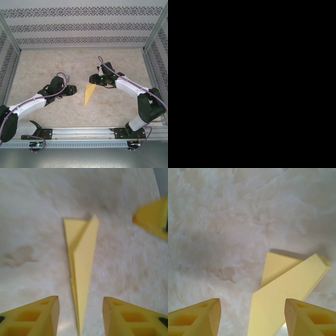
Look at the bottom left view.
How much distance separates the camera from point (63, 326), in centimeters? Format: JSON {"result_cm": 20.3}
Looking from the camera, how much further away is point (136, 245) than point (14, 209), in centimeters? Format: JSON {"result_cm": 19.2}
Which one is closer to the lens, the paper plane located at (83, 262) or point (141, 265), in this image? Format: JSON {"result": "paper plane located at (83, 262)"}
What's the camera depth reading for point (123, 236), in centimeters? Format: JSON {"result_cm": 34.6}
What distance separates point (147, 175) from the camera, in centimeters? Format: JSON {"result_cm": 52.5}
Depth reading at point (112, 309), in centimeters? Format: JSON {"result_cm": 7.2}
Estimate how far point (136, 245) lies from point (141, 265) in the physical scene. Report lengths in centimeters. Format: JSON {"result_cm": 5.7}
